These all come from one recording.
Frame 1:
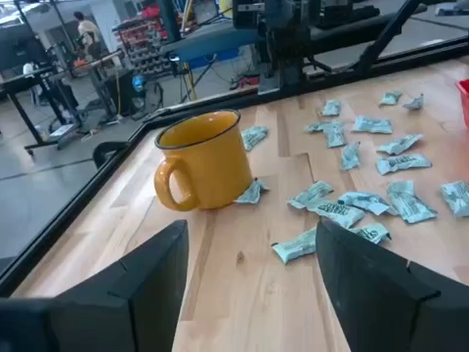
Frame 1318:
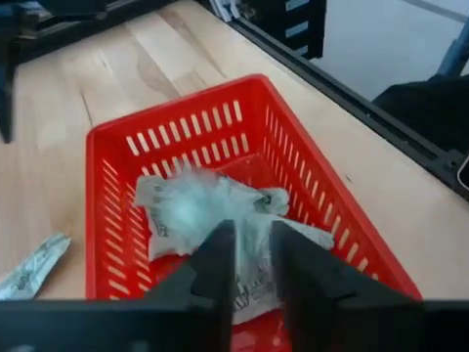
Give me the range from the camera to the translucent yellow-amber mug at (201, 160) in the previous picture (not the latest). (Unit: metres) 0.33
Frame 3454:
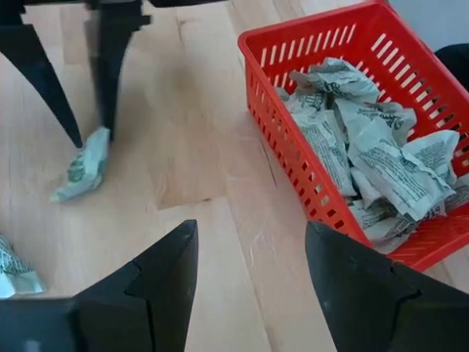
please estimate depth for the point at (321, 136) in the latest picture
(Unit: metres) 0.18
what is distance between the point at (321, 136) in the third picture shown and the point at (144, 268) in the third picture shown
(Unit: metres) 0.14
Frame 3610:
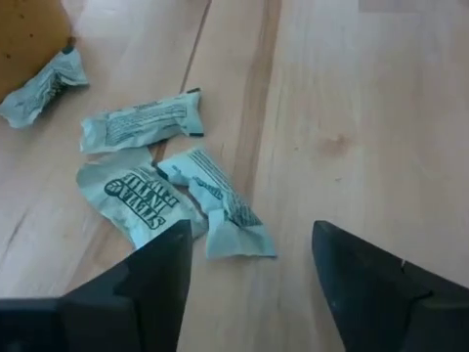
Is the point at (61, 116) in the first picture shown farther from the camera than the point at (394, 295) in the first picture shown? Yes.
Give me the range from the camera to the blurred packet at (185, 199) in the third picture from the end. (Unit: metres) 0.18
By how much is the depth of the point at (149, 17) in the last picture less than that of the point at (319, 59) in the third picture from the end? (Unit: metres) 0.41
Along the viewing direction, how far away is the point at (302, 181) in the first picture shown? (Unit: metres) 0.31
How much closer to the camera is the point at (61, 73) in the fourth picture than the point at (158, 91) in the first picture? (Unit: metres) 2.77
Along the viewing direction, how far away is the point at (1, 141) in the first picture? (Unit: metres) 3.47
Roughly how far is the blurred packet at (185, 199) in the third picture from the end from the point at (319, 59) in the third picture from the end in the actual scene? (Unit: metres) 0.52
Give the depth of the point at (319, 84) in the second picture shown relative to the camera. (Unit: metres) 0.27
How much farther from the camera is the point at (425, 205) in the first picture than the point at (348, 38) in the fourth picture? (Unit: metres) 0.08
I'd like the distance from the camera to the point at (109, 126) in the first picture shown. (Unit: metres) 2.97
